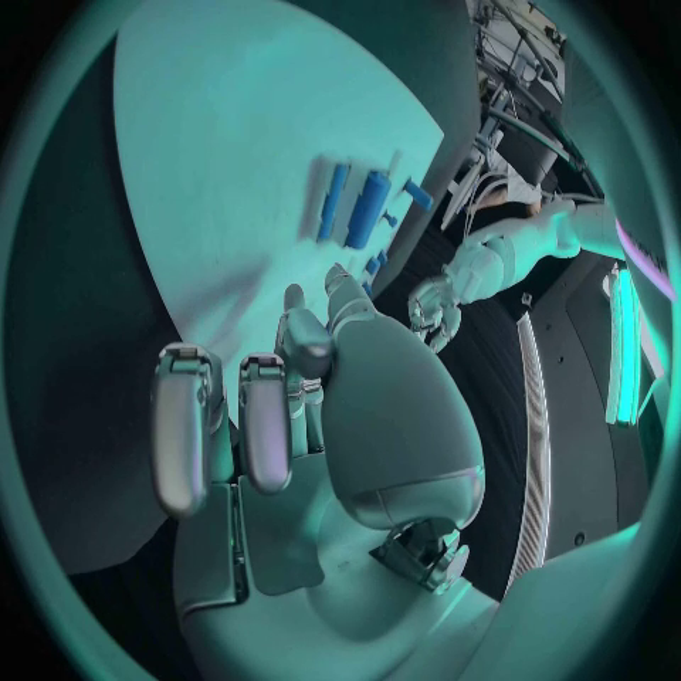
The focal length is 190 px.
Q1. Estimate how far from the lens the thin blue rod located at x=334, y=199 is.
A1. 12.7 cm or so.

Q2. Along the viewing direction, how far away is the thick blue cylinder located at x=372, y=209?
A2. Approximately 14.7 cm.

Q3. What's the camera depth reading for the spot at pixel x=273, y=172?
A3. Roughly 8.9 cm.

